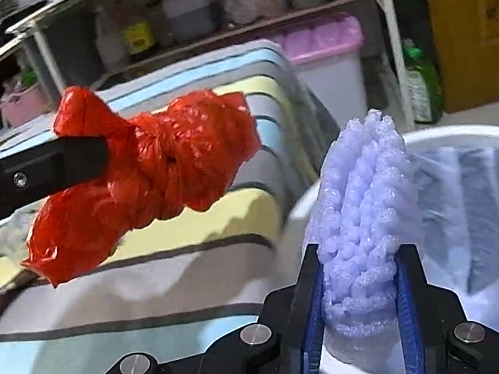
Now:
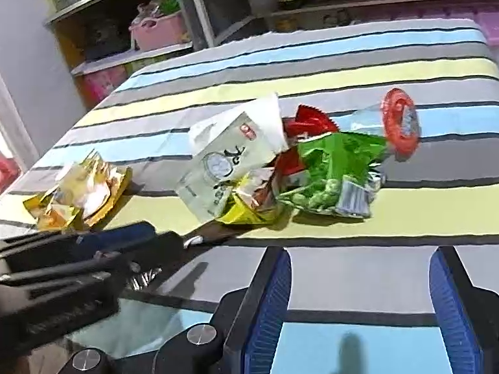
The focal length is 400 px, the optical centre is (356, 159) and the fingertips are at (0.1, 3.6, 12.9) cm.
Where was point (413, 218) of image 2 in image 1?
[171, 234]
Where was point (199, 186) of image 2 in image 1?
[16, 242]
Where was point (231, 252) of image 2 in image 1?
[35, 291]
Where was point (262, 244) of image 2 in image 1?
[54, 280]
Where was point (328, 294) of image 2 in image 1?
[89, 311]
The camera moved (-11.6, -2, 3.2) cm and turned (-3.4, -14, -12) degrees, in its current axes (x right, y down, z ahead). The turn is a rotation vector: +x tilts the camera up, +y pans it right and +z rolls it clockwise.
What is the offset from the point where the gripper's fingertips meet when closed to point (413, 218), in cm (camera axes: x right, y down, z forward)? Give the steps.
In image 1: (171, 234)
Lens distortion: too large to triangulate
Depth by eye ≈ 23.7 cm
Right of the camera = (x - centre x) × depth / focal length = (413 - 356) × 23.7 / 400 = 3.4 cm
Down from the camera = (y - centre y) × depth / focal length = (218 - 159) × 23.7 / 400 = 3.5 cm
From the fingertips = (right, down, depth) - fingertips = (3.4, 3.5, 23.7) - (0.1, 3.6, 12.9) = (3.3, -0.1, 10.8) cm
Between the fingers? no
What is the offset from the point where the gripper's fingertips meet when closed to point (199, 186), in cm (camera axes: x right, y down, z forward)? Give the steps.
In image 1: (16, 242)
Lens distortion: too large to triangulate
Depth by eye ≈ 28.4 cm
Right of the camera ≈ -11.9 cm
Down from the camera ≈ 2.0 cm
From the fingertips = (right, down, depth) - fingertips = (-11.9, 2.0, 28.4) - (0.1, 3.6, 12.9) = (-12.0, -1.6, 15.5) cm
Between the fingers? no
